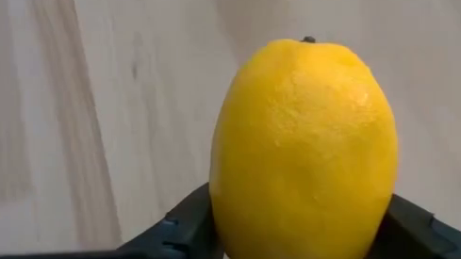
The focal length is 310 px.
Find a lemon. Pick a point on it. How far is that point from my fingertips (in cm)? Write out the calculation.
Where the fingertips would meet: pixel (298, 194), depth ≈ 10.9 cm
Lemon: pixel (303, 164), depth ≈ 7.0 cm
Ahead = object depth - fingertip depth = 7.0 - 10.9 = -3.9 cm
Right of the fingertips ≈ -0.3 cm
Down from the fingertips ≈ -1.3 cm
Distance = √(ahead² + right² + down²) = √((-3.9)² + (-0.3)² + (-1.3)²) = 4.1 cm
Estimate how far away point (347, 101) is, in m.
0.07
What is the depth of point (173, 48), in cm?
19.2
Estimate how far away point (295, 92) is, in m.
0.07
